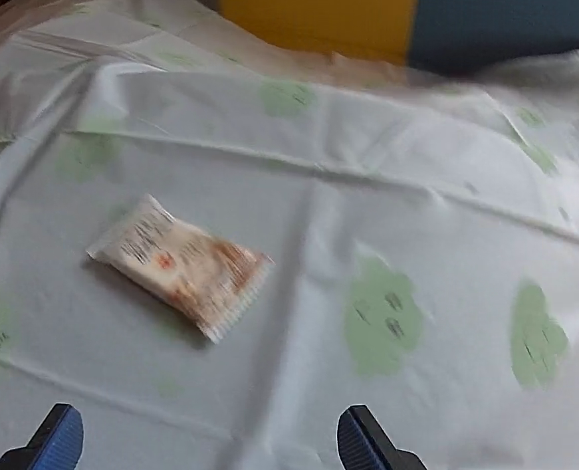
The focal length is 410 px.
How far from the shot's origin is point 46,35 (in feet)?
1.26

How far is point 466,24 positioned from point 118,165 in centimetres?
69.9

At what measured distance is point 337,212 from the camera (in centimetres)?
24.0

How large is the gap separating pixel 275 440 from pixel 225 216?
0.13m

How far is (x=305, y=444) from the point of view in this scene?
16.3 cm

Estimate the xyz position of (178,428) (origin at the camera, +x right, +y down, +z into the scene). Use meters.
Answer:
(-0.048, 0.086, 0.163)

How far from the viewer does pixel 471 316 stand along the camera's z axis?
0.21 metres

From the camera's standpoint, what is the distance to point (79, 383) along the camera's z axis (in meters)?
0.17

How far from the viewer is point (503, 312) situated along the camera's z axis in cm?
20.9

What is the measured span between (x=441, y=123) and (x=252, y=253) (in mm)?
197

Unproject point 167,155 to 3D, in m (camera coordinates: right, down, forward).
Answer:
(-0.078, -0.054, 0.258)

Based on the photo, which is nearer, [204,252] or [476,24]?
[204,252]

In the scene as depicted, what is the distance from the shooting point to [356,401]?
0.580 ft

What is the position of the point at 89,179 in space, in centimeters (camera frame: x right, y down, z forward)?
(-12.9, -4.0, 24.6)

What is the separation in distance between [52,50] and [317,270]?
0.40 metres

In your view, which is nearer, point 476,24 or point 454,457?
point 454,457

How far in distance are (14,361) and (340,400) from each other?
16.8 cm

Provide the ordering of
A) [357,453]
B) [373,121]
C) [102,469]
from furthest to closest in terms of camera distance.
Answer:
[373,121] → [102,469] → [357,453]

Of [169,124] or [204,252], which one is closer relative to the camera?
[204,252]

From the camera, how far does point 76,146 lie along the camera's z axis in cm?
25.8

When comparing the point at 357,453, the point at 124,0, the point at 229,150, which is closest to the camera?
the point at 357,453

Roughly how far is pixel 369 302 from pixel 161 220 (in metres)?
0.12

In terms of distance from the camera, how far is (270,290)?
0.21m
